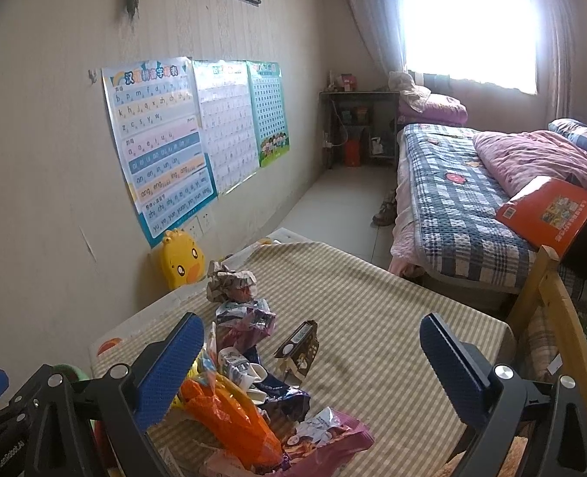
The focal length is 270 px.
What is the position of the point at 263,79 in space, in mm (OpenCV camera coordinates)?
(-179, -870, 1270)

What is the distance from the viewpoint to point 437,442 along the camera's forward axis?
201 millimetres

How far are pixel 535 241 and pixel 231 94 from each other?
4.004 feet

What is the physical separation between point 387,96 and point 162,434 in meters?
2.67

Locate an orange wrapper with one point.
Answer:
(230, 423)

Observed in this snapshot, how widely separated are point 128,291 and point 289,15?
1.90 m

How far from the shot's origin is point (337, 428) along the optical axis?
22.0 centimetres

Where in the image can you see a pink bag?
[312, 462]

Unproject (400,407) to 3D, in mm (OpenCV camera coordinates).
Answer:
(125, 206, 256)

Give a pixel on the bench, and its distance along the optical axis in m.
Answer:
(382, 319), 0.385 m

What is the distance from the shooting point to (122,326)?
42.8 centimetres

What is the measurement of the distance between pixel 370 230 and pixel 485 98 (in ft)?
6.64

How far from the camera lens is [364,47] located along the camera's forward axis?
2.05 m

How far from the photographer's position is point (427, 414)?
0.24 meters

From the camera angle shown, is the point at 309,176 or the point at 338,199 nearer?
the point at 338,199

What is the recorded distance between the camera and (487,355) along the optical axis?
277 mm

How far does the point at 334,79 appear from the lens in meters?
2.28

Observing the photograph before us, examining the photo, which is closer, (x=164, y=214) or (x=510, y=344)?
(x=510, y=344)

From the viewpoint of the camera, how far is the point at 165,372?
0.245 ft
